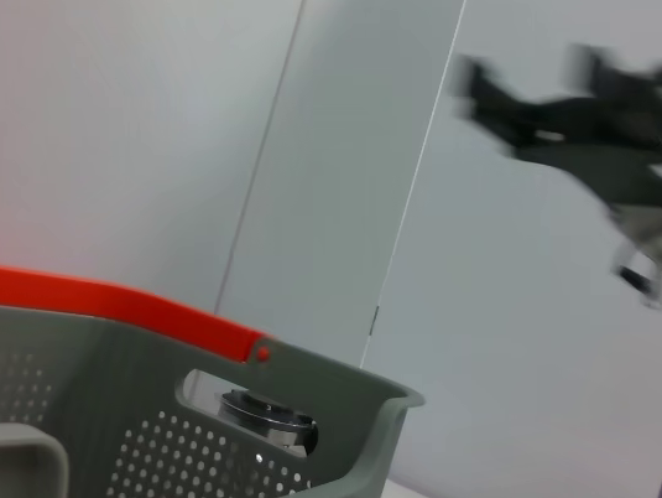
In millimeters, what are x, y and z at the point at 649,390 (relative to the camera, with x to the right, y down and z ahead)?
(369, 165, 899)

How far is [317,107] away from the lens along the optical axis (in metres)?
0.78

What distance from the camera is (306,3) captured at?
0.72m

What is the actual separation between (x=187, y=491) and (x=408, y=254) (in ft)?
2.00

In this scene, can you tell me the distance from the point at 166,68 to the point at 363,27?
324 mm

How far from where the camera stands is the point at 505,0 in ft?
3.39

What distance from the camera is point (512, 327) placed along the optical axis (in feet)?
3.20

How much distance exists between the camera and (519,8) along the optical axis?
3.360ft

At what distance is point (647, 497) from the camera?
0.88 metres

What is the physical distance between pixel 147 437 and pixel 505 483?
573 mm

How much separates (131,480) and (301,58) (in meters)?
0.42

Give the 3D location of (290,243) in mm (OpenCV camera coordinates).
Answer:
(-43, -6, 798)

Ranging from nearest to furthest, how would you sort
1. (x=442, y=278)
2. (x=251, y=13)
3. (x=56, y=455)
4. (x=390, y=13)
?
(x=56, y=455), (x=251, y=13), (x=390, y=13), (x=442, y=278)

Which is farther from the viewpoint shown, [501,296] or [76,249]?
[501,296]

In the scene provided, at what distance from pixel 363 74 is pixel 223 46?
265 mm

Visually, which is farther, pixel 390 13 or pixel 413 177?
pixel 413 177

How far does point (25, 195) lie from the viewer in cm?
48.7

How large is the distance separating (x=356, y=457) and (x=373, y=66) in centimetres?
54.4

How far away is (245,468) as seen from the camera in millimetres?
483

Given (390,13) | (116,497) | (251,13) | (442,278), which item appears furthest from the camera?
(442,278)

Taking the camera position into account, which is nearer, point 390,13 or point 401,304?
point 390,13

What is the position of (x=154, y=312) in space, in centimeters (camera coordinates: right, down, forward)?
(-12.4, 4.5, 52.8)

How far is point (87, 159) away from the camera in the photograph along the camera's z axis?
0.52 metres
